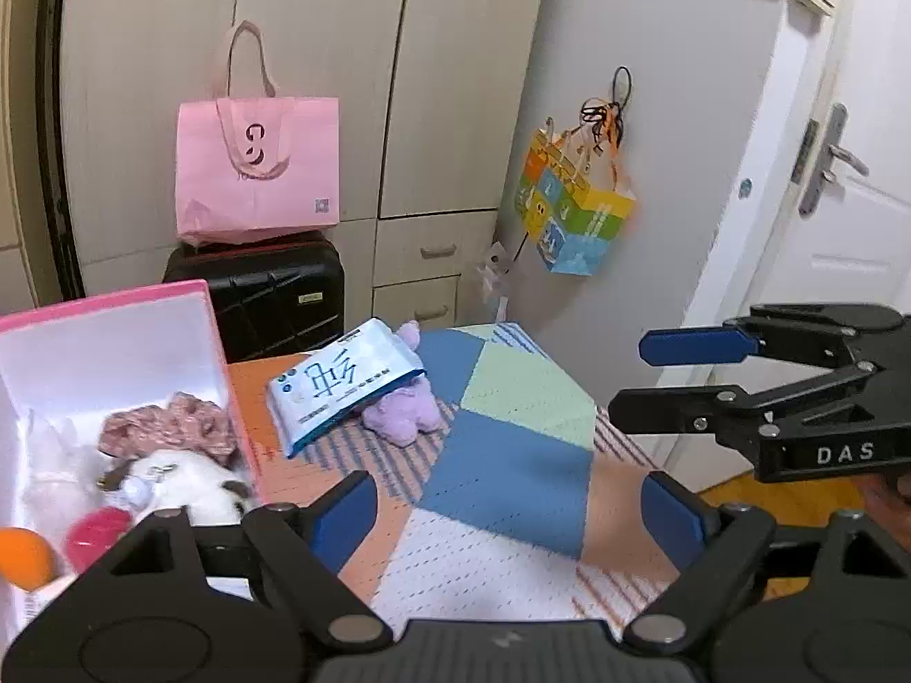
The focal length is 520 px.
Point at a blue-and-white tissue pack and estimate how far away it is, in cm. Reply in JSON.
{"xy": [342, 391], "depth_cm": 39.0}
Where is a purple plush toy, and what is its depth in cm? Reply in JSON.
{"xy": [404, 412], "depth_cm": 40.1}
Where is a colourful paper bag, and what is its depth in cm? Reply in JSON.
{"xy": [571, 208], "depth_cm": 93.4}
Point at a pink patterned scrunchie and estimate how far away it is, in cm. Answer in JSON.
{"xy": [166, 423], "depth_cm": 29.3}
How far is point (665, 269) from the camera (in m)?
0.904
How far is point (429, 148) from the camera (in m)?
1.125
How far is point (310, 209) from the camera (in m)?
0.887
